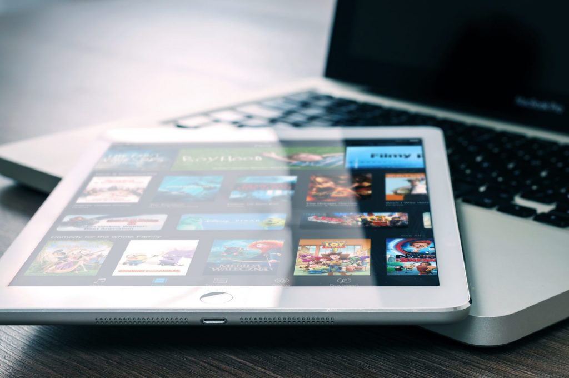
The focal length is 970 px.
[request] Would the tablet screen seen at <245, 217> be more than 20 cm from the camera in this shot?
[reply] yes
[request] Would the tablet speaker grille seen at <141, 321> be more than 20 cm from the camera in this shot?
[reply] yes
[request] Would the point at <211, 151> be more than 20 cm from the camera in this shot?
[reply] yes
[request] Would the point at <269, 142> be more than 80 cm from the camera in this shot?
[reply] no
[request] Would the point at <314, 220> be more than 60 cm from the camera in this shot?
[reply] no
[request] Would the point at <26, 289> be more than 60 cm from the camera in this shot?
[reply] no
[request] Judging from the image, how far is the tablet screen seen at <245, 217> from the tablet speaker grille seen at <141, 321>? Answer in centimeters. Digits only.
[reply] 5.2
